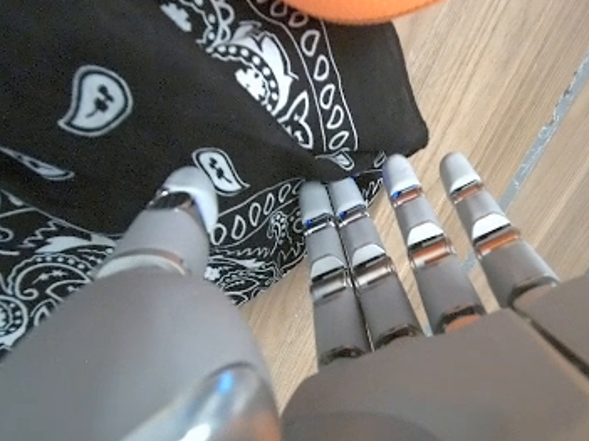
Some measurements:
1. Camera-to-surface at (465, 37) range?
about 21.6 centimetres
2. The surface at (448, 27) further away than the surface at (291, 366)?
no
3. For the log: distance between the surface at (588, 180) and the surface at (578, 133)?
about 7.3 centimetres
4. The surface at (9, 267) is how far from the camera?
about 17.2 centimetres
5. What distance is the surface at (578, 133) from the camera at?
about 30.4 centimetres
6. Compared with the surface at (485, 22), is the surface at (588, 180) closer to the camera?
no
